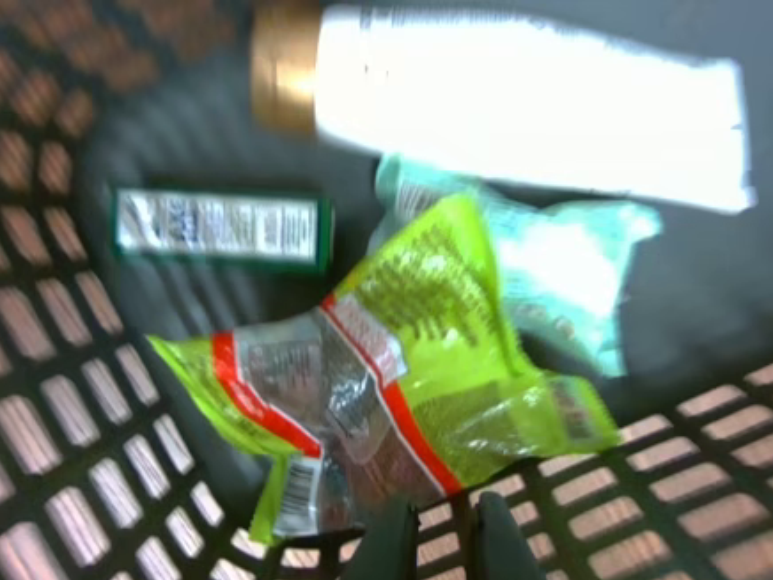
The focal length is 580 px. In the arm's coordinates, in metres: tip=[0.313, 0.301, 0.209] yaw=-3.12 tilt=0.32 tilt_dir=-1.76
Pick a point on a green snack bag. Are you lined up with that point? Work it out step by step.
Green snack bag: pixel (387, 391)
Where the gripper would land: (409, 351)
Error right in the image: about -0.009 m
Error up in the image: about -0.017 m
Image right, in the arm's axes = (cos(yaw), sin(yaw)) = (cos(-3.12), sin(-3.12)) = (-1.000, -0.022)
Image up, in the arm's axes = (-sin(yaw), cos(yaw)) = (0.022, -1.000)
Move = error right * image right + error up * image up = -0.009 * (-1.000, -0.022) + (-0.017) * (0.022, -1.000) = (0.009, 0.017) m
New position = tip + move = (0.313, 0.301) + (0.009, 0.017) = (0.322, 0.318) m
Length of the move = sqrt(0.009^2 + 0.017^2) = 0.019 m
Lined up (within 0.02 m)? 0.019 < 0.02, so yes
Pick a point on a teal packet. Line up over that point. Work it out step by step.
Teal packet: pixel (564, 245)
Where the gripper would land: (409, 351)
Error right in the image: about 0.066 m
Error up in the image: about 0.044 m
Image right, in the arm's axes = (cos(yaw), sin(yaw)) = (cos(-3.12), sin(-3.12)) = (-1.000, -0.022)
Image up, in the arm's axes = (-sin(yaw), cos(yaw)) = (0.022, -1.000)
Move = error right * image right + error up * image up = 0.066 * (-1.000, -0.022) + 0.044 * (0.022, -1.000) = (-0.065, -0.045) m
New position = tip + move = (0.313, 0.301) + (-0.065, -0.045) = (0.248, 0.256) m
Length of the move = sqrt((-0.065)^2 + (-0.045)^2) = 0.079 m
Lined up already (within 0.02 m)? 0.079 >= 0.02, so no
